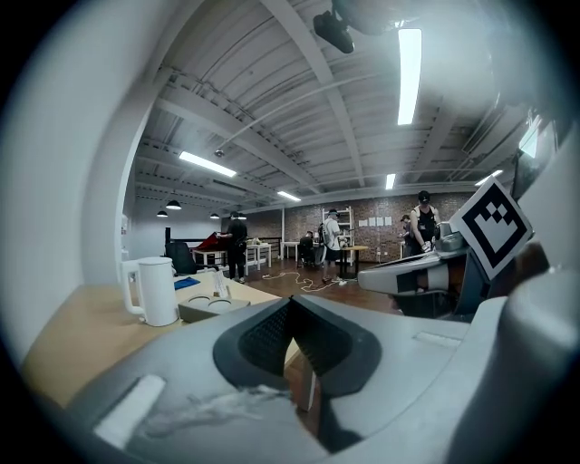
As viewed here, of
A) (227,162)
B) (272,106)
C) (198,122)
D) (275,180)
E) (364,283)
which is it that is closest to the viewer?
(364,283)

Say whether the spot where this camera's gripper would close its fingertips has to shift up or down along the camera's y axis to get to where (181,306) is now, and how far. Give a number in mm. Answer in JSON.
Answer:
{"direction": "down", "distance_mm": 211}

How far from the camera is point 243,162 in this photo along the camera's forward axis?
3.349 m

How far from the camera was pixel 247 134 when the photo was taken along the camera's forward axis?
6.705 feet

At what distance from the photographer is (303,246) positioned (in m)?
4.175

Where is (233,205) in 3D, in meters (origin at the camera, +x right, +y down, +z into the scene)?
(-2.398, -1.011, 5.313)

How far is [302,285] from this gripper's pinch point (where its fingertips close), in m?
2.810

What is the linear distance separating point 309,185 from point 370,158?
1916 mm

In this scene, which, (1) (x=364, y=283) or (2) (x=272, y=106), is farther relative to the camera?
(2) (x=272, y=106)

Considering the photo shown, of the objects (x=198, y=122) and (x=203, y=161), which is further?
(x=203, y=161)

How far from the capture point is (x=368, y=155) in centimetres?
283.4

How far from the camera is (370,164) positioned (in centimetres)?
324.0

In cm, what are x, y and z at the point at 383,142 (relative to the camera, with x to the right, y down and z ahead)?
(193.6, -183.7, 226.6)

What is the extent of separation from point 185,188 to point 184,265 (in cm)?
420.1

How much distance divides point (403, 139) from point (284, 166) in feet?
8.740

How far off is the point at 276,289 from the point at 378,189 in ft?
15.267

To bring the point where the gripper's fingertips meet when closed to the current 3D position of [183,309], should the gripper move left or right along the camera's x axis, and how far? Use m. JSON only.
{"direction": "left", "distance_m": 0.379}

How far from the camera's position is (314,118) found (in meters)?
1.892

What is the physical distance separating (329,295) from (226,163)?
13.165 ft

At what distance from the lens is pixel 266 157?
8.417 ft

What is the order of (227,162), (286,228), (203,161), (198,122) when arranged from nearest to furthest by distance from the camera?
(198,122), (203,161), (227,162), (286,228)

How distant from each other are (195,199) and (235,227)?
11.253ft

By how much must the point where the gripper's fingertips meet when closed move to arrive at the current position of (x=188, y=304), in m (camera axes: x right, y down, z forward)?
(-0.364, 0.206, 0.258)

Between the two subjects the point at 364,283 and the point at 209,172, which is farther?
the point at 209,172

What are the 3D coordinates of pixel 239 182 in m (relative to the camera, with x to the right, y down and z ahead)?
(-1.708, -1.554, 4.195)

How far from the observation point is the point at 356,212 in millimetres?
4720

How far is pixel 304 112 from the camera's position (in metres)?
1.780
